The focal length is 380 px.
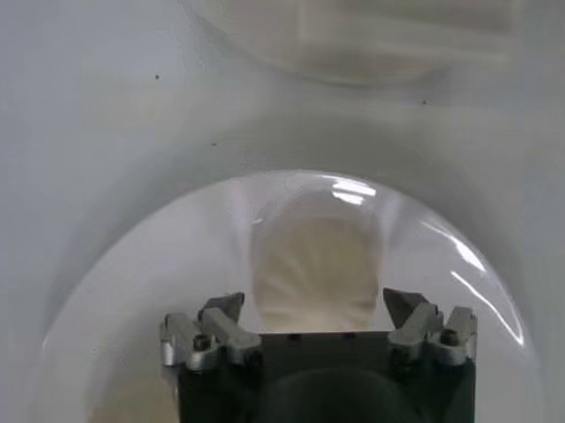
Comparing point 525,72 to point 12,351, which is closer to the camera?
point 12,351

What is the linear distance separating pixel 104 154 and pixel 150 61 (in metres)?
0.072

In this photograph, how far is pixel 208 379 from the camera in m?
0.143

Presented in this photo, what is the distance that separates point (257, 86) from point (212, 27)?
0.053m

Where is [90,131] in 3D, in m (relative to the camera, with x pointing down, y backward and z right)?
(-0.053, -0.262, -0.128)

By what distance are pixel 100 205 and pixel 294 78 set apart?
15.8cm

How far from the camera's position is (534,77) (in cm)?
28.3

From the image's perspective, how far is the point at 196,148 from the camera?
0.264 meters

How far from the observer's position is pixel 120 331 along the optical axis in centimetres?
23.8

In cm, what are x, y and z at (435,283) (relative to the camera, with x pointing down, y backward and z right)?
(4.9, -25.1, 10.4)

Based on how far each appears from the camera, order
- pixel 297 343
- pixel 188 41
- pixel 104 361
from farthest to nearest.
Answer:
pixel 188 41 > pixel 104 361 > pixel 297 343

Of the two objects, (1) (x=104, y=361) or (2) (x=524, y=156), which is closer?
(1) (x=104, y=361)

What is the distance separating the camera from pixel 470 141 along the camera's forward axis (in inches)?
10.87

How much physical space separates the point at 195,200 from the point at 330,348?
127mm

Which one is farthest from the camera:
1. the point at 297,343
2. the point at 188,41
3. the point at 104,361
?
the point at 188,41

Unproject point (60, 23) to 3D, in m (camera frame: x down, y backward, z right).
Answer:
(-0.127, -0.266, -0.150)

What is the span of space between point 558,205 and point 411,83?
147 millimetres

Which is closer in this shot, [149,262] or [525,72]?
[149,262]

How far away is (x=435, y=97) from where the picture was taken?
0.277m

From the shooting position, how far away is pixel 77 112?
0.860 feet

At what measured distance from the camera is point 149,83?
26.6 cm

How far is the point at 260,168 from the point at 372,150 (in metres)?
0.081

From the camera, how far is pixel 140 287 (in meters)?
0.238
